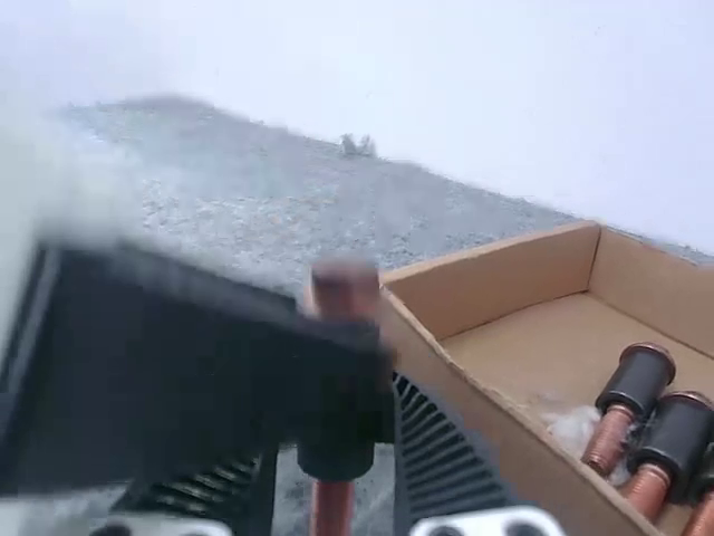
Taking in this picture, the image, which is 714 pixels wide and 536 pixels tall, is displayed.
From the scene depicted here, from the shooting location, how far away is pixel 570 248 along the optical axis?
278mm

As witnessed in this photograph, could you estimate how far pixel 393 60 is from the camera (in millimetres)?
503

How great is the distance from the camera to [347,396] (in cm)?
10.4

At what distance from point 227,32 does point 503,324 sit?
53.7 cm

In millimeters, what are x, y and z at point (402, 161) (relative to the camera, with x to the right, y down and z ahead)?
(37, -115, 538)

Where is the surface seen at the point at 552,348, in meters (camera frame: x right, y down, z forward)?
(0.091, 0.039, 0.247)

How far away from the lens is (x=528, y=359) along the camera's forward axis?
0.779ft

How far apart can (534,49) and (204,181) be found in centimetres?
29.9

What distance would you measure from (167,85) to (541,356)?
26.67 inches

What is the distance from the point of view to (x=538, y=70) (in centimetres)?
42.5

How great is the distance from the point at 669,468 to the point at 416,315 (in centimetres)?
10.6

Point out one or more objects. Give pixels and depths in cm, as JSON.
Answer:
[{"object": "pale wall", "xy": [446, 79], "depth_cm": 47.6}, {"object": "cardboard box", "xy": [491, 279], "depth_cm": 24.7}, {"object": "copper bolt", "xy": [341, 292], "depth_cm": 11.0}, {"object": "black sleeve", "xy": [334, 446], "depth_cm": 11.1}]

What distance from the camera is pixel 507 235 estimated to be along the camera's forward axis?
1.278 feet

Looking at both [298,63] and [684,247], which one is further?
[298,63]

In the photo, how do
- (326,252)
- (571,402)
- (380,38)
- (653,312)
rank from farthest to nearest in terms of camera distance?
1. (380,38)
2. (326,252)
3. (653,312)
4. (571,402)

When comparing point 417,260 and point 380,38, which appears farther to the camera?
point 380,38

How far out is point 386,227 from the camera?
378 millimetres

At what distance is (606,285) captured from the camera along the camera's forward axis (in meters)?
0.290
